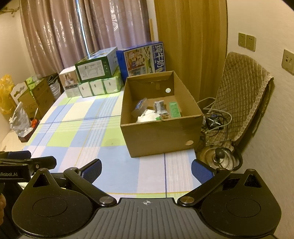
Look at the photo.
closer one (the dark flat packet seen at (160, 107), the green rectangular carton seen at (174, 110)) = green rectangular carton
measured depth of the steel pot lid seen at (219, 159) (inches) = 20.1
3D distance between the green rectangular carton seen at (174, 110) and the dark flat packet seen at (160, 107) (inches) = 3.7
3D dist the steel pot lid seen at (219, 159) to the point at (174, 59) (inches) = 27.2
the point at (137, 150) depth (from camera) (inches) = 15.6
